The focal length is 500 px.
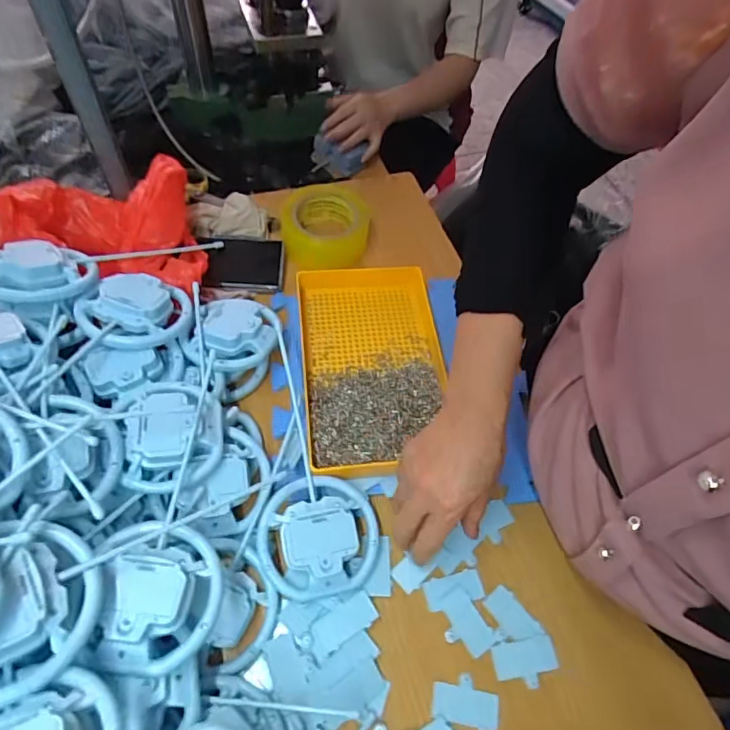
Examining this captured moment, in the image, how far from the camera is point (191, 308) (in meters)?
0.523

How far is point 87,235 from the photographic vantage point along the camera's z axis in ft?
1.998

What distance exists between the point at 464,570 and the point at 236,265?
1.539 ft

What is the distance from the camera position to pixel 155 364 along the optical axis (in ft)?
1.597

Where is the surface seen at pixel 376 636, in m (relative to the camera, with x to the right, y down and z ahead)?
(0.010, 0.231, 0.429)

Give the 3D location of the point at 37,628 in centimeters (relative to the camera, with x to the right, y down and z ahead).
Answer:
(-18.9, 15.2, 29.2)

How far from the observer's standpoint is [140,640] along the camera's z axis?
0.333m

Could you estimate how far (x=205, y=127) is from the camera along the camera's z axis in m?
0.817

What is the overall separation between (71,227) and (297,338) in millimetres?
310

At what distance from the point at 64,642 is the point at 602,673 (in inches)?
15.98

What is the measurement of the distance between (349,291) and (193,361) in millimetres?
206

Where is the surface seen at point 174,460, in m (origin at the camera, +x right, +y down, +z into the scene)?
(-0.159, 0.080, 0.422)

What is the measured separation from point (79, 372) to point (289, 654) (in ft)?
1.022

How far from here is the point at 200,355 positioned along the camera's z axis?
510 millimetres

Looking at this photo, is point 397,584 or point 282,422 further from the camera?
point 282,422

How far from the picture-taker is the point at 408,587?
0.451 m

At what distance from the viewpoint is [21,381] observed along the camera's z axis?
412 mm

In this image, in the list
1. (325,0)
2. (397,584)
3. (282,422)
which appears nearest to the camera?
(397,584)

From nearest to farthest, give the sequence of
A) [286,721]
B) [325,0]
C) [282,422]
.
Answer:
[286,721] → [282,422] → [325,0]

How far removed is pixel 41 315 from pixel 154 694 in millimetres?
348

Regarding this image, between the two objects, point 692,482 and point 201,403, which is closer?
point 692,482

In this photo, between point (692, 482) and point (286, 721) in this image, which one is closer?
point (692, 482)

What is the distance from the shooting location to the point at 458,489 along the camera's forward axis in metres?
0.399
